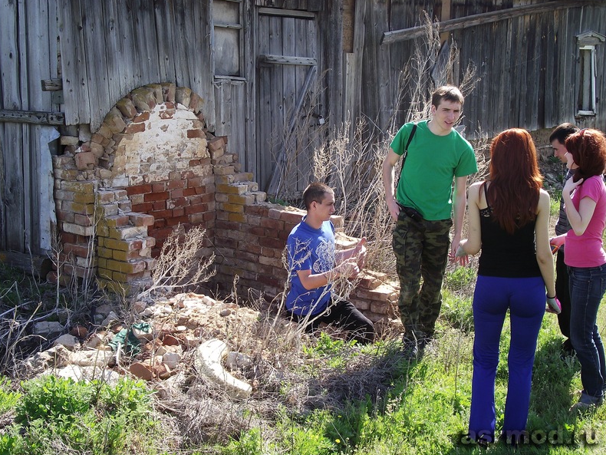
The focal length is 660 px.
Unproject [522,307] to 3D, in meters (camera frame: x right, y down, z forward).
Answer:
(1.18, 0.43, 3.53)

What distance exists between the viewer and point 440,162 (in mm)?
4571

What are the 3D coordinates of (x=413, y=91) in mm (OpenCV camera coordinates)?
(1584, -1954, 9492)

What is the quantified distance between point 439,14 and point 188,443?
328 inches

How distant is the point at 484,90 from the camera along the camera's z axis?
11271 millimetres

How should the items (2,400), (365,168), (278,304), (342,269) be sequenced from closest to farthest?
(2,400), (342,269), (278,304), (365,168)

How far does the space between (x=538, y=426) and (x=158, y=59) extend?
14.5 ft

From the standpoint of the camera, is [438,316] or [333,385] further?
[438,316]

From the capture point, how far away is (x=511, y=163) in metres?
3.51

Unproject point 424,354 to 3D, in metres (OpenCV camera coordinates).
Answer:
(0.88, 0.91, 4.75)

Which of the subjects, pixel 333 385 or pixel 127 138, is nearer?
pixel 333 385

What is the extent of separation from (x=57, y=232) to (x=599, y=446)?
4.38 meters

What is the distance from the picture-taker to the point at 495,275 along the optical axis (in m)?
3.57

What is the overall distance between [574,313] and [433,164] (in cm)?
134

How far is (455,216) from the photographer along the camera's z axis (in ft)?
15.2

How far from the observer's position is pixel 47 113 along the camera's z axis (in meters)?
5.45

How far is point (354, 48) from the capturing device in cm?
860

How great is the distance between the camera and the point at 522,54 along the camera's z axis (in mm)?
11848

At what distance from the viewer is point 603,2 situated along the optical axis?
13393 mm

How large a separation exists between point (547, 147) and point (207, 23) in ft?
29.2

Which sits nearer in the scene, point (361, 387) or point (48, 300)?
point (361, 387)

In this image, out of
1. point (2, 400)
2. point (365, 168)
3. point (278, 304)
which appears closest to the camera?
point (2, 400)

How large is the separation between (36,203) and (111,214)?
770mm
